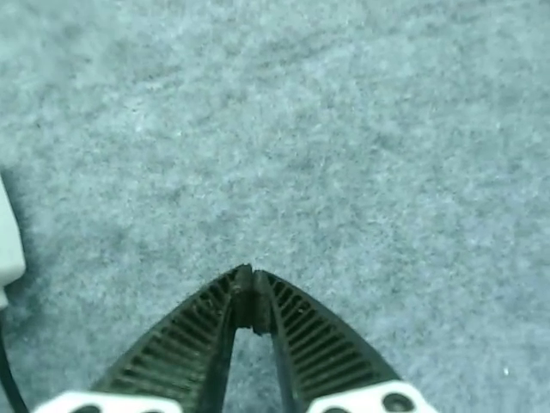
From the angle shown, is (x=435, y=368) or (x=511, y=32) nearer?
(x=435, y=368)

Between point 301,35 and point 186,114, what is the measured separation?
5.7cm

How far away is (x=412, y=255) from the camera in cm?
14.5

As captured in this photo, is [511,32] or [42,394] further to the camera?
[511,32]

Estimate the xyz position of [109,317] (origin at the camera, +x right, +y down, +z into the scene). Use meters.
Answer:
(-0.065, 0.040, 0.142)

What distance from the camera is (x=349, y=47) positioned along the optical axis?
15.9 cm

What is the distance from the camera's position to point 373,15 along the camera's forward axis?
0.16 m

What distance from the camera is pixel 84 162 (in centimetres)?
15.2

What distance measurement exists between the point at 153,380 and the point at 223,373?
20 millimetres

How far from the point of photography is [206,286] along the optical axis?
112 mm

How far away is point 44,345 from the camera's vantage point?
0.14m

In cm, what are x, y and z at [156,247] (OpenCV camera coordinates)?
(-4.9, 1.5, 14.6)

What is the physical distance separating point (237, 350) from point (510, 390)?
3.85 inches

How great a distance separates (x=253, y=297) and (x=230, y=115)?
75 mm

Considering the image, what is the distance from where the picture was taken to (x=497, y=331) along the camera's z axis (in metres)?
0.14

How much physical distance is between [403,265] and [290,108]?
0.245 feet

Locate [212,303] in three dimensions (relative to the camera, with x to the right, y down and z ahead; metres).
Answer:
(-0.020, 0.026, 0.106)

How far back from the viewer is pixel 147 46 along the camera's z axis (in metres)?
0.16

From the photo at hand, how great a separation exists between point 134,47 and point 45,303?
0.346 ft

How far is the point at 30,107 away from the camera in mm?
156
